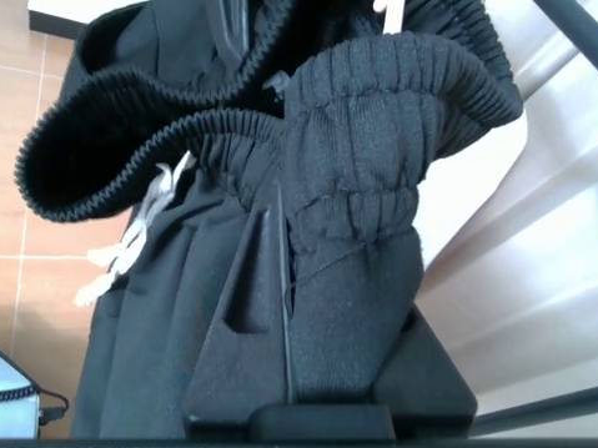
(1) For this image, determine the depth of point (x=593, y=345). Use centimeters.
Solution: It's 64.7 cm away.
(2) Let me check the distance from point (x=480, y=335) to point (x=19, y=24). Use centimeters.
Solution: Just about 186.5 cm.
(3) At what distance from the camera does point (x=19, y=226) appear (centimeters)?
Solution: I'd estimate 110.2 cm.
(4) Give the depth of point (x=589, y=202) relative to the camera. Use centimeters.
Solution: Approximately 64.4 cm.
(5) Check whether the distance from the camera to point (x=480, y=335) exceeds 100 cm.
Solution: no
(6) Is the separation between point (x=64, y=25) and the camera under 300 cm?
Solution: yes
